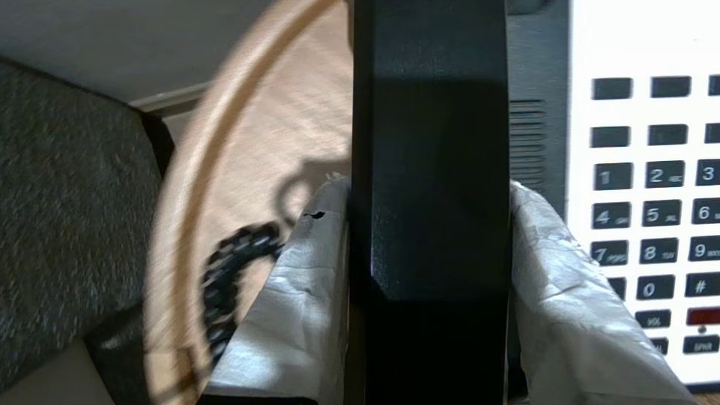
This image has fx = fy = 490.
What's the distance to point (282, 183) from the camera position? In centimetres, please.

about 23.4 centimetres

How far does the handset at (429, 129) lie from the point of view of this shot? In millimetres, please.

about 101 millimetres

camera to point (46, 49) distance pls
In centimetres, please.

about 44.1 centimetres

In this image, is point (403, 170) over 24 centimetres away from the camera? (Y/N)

N

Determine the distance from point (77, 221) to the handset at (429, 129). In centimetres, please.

about 46.0 centimetres

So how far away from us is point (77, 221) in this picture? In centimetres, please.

about 46.5 centimetres

